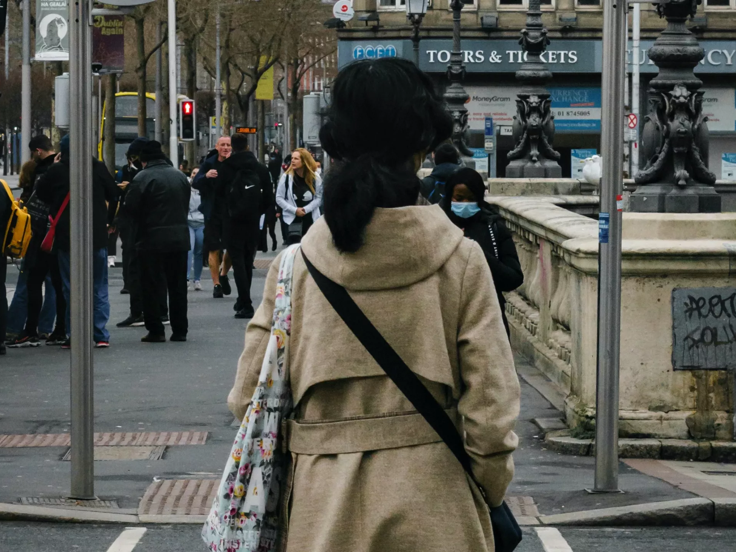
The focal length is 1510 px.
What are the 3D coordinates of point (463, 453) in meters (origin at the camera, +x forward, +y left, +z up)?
(3.32, -0.21, -0.39)

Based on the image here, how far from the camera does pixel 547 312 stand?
12179 millimetres

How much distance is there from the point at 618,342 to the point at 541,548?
140 cm

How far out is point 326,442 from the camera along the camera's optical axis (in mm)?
3313

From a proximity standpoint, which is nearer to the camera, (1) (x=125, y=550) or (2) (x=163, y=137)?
(1) (x=125, y=550)

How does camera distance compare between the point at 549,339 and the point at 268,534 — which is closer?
the point at 268,534

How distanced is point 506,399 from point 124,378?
919cm

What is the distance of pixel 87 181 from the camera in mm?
7290

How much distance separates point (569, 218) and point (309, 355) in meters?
8.29

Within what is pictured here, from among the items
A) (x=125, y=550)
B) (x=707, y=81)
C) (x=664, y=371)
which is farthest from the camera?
(x=707, y=81)

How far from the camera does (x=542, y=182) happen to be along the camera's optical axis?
19.0 meters

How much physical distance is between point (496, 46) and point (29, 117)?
20.6 meters

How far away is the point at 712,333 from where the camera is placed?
8.87 metres

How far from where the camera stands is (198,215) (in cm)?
1964

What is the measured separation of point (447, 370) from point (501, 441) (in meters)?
0.20

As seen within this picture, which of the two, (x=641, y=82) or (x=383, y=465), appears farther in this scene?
(x=641, y=82)

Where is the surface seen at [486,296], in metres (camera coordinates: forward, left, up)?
(3.32, -0.26, -0.04)

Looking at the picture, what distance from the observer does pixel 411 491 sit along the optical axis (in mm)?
3245

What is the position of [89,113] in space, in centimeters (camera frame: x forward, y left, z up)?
(737, 137, 80)

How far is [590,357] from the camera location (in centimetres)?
915

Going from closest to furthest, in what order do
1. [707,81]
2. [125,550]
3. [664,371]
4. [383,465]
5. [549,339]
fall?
1. [383,465]
2. [125,550]
3. [664,371]
4. [549,339]
5. [707,81]

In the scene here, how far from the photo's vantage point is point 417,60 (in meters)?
40.2

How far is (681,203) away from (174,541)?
15.4ft
